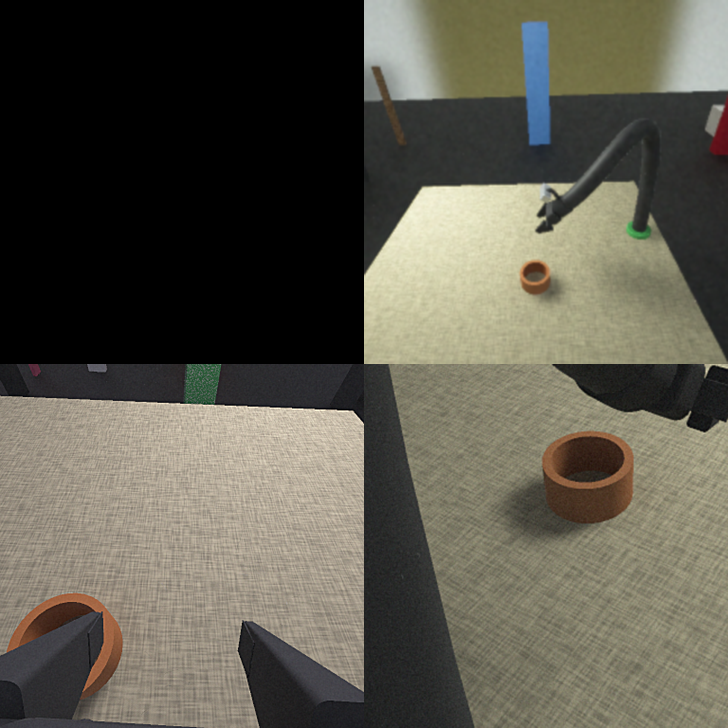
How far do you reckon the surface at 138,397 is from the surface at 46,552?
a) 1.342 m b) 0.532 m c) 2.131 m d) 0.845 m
c)
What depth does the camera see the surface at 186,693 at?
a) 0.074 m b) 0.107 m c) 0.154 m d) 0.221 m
d)
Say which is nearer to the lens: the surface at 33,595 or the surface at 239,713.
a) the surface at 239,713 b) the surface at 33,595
a)
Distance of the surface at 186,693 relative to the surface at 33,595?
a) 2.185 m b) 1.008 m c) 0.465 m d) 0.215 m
d)
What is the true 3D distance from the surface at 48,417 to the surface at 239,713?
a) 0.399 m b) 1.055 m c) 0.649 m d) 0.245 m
c)
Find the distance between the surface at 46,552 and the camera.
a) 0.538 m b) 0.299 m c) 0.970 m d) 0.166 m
b)
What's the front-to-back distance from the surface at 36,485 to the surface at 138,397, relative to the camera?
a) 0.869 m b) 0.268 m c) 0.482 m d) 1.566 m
d)
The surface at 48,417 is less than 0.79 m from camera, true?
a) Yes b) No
a)
